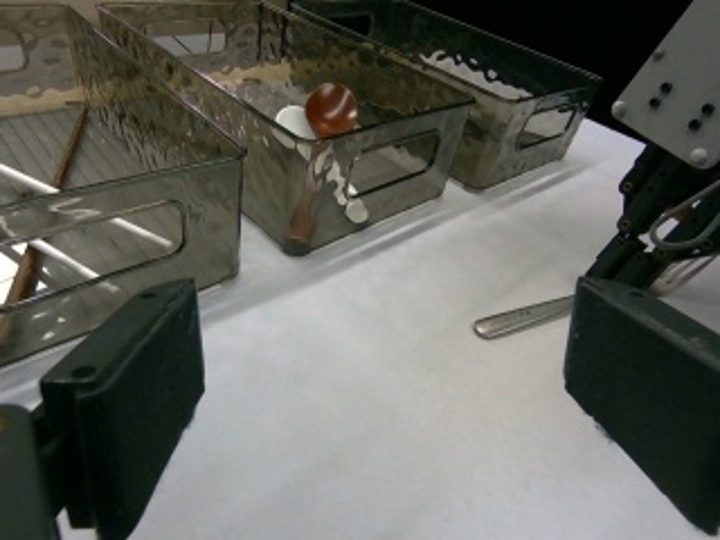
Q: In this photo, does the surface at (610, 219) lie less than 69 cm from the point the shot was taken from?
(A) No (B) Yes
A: B
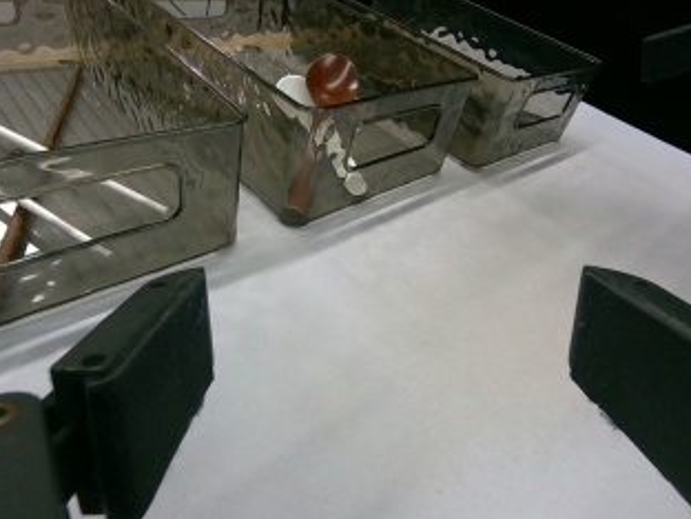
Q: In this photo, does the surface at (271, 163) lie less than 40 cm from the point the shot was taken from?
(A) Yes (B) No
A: A
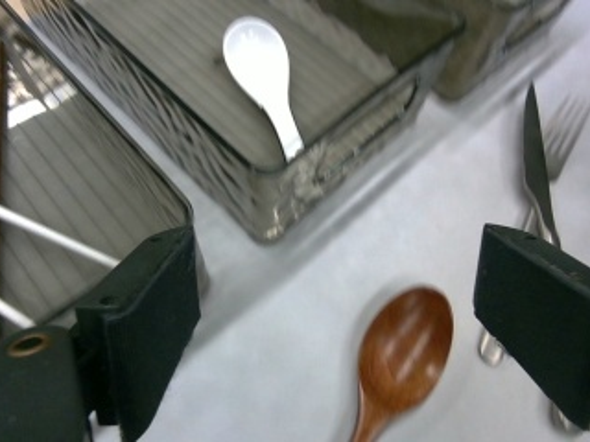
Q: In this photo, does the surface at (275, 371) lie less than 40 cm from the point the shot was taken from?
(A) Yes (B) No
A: A
